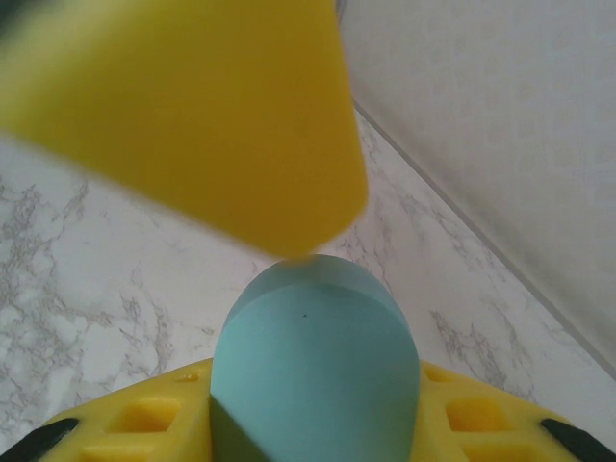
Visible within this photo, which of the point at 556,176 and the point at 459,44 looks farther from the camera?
the point at 459,44

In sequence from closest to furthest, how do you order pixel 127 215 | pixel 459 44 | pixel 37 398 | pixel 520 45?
pixel 37 398
pixel 127 215
pixel 520 45
pixel 459 44

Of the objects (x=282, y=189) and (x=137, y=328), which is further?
(x=137, y=328)

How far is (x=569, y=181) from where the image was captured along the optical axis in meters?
0.491

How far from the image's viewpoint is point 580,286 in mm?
515

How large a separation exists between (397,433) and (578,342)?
22.87 inches

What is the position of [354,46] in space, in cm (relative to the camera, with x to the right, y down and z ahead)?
(9.4, -37.9, 76.5)

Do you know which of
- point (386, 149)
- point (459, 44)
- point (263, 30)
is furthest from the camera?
point (386, 149)

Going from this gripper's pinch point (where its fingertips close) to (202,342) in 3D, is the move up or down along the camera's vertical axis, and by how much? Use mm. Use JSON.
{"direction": "down", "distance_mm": 75}

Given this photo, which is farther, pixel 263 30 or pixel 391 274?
pixel 391 274

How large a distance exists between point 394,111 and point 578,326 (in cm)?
46.6

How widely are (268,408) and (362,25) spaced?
80.1 cm

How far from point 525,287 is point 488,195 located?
5.92 inches

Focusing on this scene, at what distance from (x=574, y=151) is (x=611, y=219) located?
0.312ft

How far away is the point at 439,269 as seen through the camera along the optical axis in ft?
1.731

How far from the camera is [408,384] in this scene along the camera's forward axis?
0.069 meters

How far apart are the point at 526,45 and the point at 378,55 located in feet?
0.945

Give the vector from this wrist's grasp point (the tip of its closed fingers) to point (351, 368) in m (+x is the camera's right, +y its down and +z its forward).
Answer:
(0.007, -0.012, -0.025)

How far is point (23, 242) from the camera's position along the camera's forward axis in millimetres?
411

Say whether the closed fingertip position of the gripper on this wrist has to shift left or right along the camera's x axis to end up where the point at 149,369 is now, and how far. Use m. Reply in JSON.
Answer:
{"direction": "left", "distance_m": 0.151}

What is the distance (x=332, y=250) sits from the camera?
503mm

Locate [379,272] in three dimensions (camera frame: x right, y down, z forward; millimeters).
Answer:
(94, 51, 498)

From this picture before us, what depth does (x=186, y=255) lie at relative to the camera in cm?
44.8

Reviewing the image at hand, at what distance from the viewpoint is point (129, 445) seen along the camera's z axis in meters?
0.057

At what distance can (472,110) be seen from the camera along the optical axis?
0.581 meters

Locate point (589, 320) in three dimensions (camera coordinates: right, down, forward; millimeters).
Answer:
(387, 119, 518)

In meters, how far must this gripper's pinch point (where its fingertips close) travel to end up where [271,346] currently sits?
0.031
